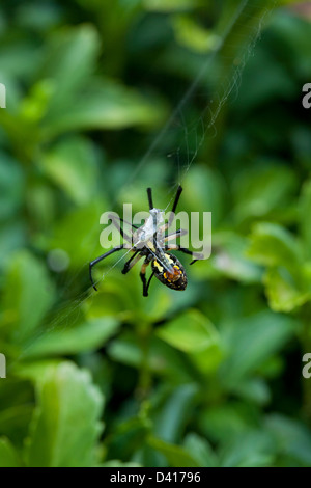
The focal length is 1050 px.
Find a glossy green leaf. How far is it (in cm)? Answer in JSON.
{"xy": [65, 421], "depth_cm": 49.4}
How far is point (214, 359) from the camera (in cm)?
57.0
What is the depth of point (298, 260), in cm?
55.7
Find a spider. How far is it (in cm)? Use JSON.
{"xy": [152, 249], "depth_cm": 41.1}
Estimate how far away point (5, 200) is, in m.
0.693
